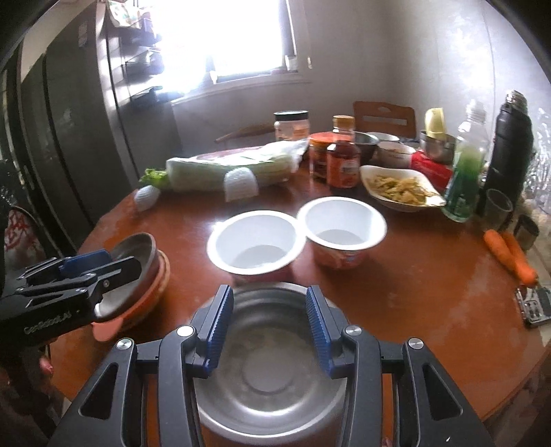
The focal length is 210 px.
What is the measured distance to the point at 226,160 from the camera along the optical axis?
42.0 cm

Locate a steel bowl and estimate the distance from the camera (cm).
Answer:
(271, 364), 17.1 cm

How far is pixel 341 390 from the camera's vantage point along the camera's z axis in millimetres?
134

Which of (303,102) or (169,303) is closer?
(169,303)

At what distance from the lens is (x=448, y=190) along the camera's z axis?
0.289 meters

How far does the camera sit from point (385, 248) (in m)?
0.272

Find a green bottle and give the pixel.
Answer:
(464, 171)

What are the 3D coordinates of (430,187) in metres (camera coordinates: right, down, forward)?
(0.325, -0.096, 0.336)

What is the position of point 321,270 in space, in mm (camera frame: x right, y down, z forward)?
(63, 45, 258)

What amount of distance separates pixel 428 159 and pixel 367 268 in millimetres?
334

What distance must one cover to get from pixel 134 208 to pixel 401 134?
1362 millimetres

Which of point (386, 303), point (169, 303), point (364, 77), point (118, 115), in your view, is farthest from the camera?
point (364, 77)

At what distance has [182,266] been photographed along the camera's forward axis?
0.947 ft

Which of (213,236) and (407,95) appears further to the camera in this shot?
(407,95)

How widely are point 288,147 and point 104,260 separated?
36.5 cm

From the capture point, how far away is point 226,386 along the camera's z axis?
0.157 meters

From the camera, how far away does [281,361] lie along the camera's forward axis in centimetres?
17.2

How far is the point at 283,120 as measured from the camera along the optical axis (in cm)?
50.8

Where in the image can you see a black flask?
[509,144]

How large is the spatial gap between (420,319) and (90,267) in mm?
347
